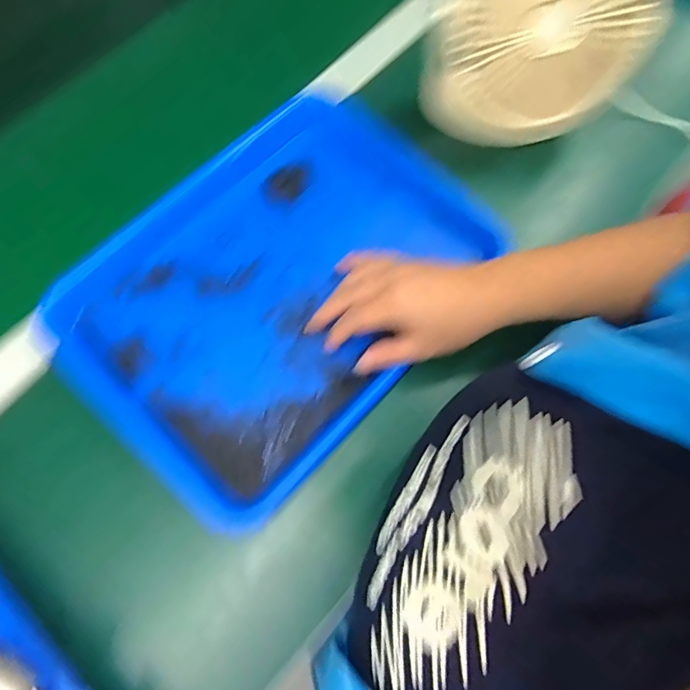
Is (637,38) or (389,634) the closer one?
(389,634)

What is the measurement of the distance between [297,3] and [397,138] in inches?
9.65

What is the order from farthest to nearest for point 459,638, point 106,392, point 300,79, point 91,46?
1. point 91,46
2. point 300,79
3. point 106,392
4. point 459,638

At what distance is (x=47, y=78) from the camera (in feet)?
3.330

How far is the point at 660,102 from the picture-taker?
732 mm

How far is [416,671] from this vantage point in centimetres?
23.2

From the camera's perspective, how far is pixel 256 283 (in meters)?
0.411

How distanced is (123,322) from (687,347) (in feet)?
1.229

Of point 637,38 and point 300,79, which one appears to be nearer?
point 637,38

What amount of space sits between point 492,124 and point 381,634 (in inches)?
15.99

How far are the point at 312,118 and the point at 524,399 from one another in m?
0.327

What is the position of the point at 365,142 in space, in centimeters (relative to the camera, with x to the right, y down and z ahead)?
(1.8, -18.6, 43.4)

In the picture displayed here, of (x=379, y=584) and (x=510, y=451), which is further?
(x=379, y=584)

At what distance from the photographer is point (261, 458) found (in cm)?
36.5

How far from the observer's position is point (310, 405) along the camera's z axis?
1.226 feet

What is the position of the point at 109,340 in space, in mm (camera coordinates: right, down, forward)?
(-187, -4, 376)

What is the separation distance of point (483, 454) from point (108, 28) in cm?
114.0

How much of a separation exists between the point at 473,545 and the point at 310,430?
0.512ft

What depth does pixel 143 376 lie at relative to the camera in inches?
14.75

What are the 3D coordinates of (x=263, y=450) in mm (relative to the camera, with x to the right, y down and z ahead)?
(-63, 82, 367)

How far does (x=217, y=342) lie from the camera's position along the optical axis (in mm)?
397

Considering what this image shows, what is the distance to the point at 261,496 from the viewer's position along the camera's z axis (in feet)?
1.172

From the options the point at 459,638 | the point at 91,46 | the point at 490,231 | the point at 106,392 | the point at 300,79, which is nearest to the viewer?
the point at 459,638
